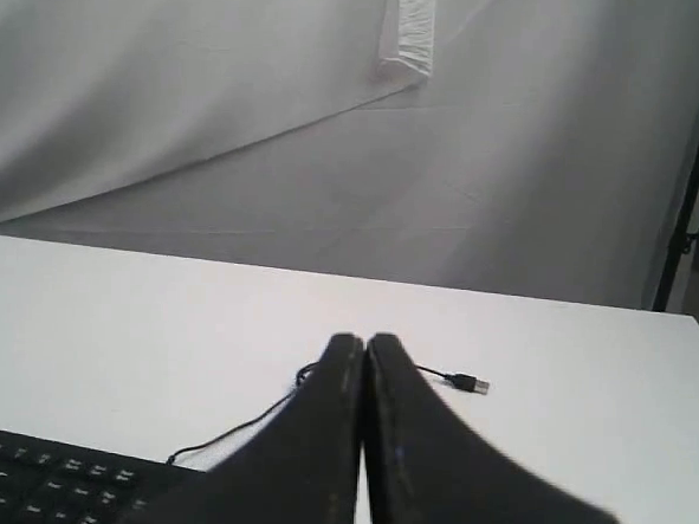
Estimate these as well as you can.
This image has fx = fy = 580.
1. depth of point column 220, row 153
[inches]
44.3 inches
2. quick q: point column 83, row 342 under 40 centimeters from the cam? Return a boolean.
false
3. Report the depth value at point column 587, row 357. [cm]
58.7 centimeters
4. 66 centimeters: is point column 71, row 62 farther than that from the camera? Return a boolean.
true
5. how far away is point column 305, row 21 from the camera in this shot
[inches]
40.7 inches
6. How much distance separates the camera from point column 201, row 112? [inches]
43.3 inches
